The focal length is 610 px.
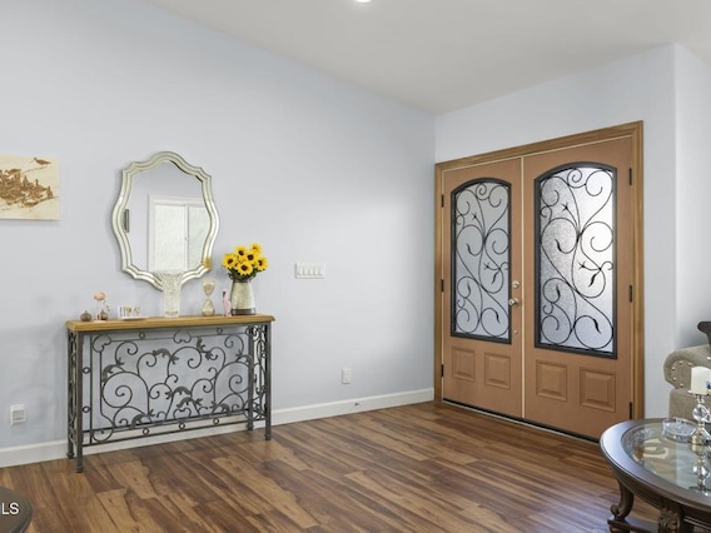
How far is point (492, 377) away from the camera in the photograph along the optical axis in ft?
16.2

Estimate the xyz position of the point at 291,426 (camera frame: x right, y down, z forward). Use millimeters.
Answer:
(-487, 1208, 4649)

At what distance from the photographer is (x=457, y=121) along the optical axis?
5.33 m

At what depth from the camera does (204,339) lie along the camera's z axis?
4.39m

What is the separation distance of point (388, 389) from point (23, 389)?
2772 millimetres

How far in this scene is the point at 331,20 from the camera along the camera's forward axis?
4.05 metres

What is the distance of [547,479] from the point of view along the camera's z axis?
135 inches

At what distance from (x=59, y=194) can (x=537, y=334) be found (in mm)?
3445

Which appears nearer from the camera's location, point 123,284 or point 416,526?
point 416,526

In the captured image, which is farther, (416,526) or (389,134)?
(389,134)

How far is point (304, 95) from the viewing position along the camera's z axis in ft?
16.0

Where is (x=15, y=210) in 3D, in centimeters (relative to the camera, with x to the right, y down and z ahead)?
(-207, -34, 376)

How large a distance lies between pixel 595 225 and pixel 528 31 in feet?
4.49

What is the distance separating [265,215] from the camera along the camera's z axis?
4.66 meters

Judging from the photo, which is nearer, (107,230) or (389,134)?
(107,230)

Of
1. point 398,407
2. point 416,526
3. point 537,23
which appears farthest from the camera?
point 398,407

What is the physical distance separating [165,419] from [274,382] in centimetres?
85

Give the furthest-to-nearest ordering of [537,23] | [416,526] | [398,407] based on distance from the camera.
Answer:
[398,407]
[537,23]
[416,526]

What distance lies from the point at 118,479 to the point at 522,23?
3587mm

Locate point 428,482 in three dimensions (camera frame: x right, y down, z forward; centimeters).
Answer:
(41, 120, 341)

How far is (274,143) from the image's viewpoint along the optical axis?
185 inches

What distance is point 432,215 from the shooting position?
5544 millimetres

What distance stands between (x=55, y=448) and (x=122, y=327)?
0.92 metres
